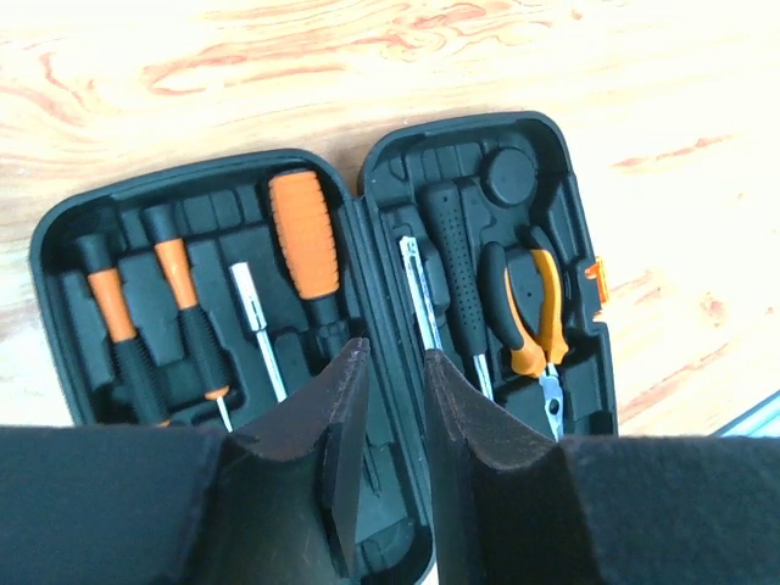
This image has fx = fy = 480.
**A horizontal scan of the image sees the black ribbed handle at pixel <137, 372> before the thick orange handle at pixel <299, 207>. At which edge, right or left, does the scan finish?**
Right

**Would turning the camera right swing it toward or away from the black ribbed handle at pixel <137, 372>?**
Away from

